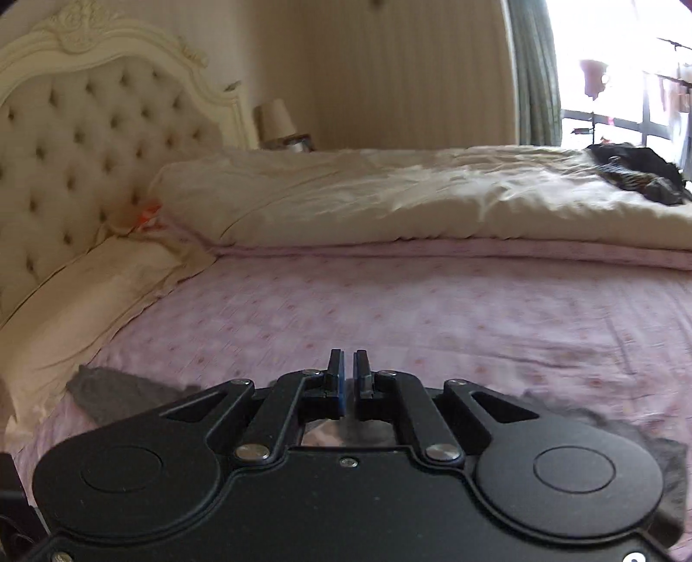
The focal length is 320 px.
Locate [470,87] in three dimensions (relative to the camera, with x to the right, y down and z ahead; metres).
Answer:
(0.711, -1.145, 1.558)

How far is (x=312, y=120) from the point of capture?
2162mm

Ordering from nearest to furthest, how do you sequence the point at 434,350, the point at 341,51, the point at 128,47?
the point at 434,350 < the point at 128,47 < the point at 341,51

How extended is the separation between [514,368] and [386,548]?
377mm

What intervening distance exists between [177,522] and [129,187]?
1.195m

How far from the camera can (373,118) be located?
2038 mm

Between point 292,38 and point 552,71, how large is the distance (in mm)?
1819

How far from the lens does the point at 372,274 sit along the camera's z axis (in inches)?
23.65

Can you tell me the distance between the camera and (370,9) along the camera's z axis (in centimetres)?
157.1

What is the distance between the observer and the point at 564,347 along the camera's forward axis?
1.158ft

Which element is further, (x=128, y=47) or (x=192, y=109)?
(x=192, y=109)

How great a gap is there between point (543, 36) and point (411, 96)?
3.582 feet

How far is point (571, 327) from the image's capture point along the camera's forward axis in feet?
1.257

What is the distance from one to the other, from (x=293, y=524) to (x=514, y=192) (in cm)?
69.5

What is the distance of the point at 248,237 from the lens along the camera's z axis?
737mm

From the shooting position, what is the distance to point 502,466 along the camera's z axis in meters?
0.049

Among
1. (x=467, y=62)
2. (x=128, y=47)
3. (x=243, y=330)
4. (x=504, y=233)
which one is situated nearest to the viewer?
(x=243, y=330)

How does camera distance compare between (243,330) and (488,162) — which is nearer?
(243,330)

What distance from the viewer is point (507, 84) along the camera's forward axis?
141.8 centimetres

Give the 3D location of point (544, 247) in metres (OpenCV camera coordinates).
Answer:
(0.376, -0.067, 0.539)

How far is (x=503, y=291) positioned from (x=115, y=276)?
809 millimetres

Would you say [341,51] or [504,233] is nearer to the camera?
[504,233]

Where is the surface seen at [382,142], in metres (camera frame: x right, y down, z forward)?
(0.228, -0.973, 2.097)
